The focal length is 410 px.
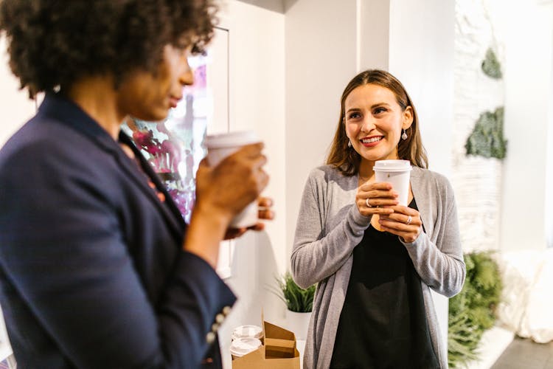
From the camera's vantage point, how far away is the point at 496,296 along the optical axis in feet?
11.1

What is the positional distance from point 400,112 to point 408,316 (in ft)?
2.23

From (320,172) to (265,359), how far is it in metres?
0.69

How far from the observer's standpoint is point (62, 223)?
0.44m

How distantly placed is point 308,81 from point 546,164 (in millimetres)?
2600

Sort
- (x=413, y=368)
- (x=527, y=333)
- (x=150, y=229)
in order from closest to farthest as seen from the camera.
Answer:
1. (x=150, y=229)
2. (x=413, y=368)
3. (x=527, y=333)

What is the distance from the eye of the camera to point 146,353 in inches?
18.4

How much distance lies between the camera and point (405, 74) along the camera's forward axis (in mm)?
2014

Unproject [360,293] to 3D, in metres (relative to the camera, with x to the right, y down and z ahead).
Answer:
(0.27, 0.34, 1.31)

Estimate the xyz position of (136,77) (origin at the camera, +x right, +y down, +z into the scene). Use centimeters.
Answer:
(-17, -13, 50)

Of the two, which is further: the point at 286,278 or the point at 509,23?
the point at 509,23

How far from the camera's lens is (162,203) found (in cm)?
56

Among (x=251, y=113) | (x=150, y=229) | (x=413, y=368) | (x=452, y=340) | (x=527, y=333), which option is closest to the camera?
(x=150, y=229)

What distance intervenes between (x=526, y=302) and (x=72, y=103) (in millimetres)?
3796

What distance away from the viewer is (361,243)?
4.42 feet

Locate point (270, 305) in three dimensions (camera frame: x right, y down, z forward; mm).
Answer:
(-35, 677, 2303)

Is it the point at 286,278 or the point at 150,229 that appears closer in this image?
the point at 150,229

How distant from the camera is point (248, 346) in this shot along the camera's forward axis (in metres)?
1.66

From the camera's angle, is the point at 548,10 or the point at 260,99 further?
the point at 548,10

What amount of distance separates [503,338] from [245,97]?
9.20ft

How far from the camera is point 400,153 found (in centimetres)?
156

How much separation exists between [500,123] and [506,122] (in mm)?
103

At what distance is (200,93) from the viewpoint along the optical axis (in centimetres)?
190
